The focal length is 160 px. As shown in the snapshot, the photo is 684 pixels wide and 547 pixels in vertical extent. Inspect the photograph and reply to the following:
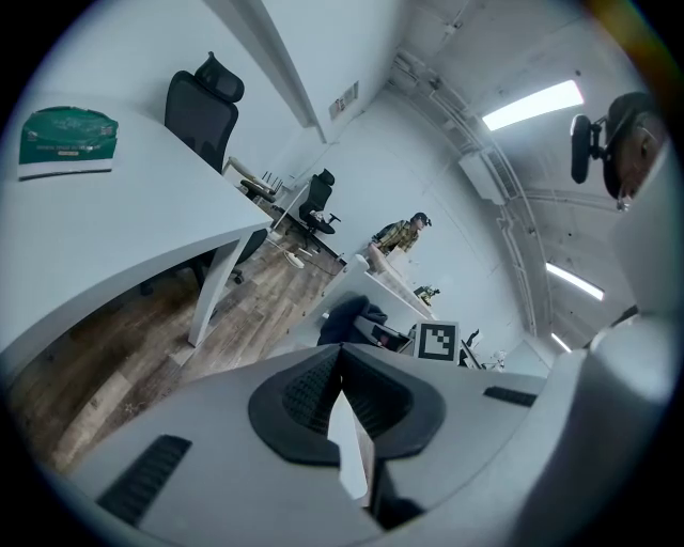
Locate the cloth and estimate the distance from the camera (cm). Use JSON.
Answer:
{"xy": [347, 319], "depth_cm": 30.2}

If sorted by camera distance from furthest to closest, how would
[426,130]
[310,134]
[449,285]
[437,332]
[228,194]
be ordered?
[449,285], [426,130], [310,134], [228,194], [437,332]

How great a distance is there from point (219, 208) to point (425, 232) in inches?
122.74

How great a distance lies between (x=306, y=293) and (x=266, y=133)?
168.5 centimetres

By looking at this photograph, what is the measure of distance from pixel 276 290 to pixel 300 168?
2.140 m

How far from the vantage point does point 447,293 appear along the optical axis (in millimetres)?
3113

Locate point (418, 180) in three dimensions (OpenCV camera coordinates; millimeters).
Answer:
(1363, -1558, 2429)

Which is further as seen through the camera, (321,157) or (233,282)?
(321,157)

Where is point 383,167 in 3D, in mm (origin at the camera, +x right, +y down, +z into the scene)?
(729, -1724, 2399)

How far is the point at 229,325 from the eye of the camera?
0.808 metres

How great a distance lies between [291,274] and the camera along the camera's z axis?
164.8 cm

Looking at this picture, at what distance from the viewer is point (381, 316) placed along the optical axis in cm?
28.8

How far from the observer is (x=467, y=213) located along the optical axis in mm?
2544

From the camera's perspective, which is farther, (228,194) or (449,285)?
(449,285)

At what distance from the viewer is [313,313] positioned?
1.012 feet

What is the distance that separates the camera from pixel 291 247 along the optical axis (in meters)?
2.080

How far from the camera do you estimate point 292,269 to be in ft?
5.639

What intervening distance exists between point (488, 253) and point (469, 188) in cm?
149.4
